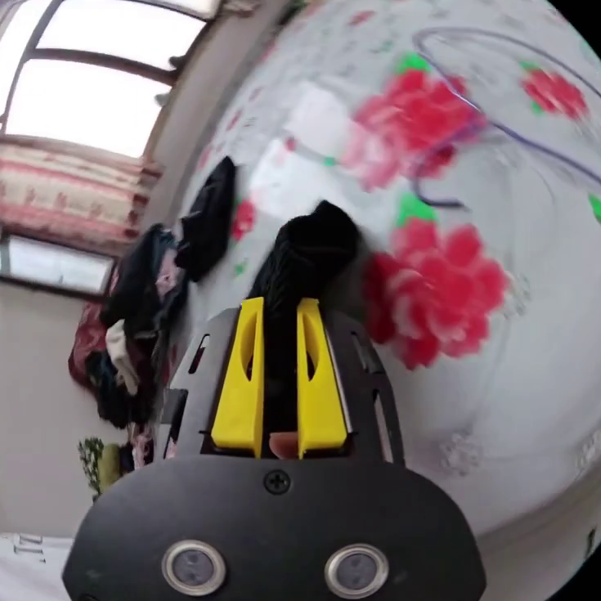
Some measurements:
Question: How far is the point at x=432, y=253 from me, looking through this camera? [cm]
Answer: 17.5 cm

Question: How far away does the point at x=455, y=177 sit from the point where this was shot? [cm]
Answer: 16.2 cm

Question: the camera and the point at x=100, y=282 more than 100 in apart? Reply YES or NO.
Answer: NO

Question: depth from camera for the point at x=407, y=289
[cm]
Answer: 18.7 cm

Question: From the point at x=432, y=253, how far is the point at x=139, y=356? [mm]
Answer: 991 mm

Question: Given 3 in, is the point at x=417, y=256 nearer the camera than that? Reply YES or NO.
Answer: NO

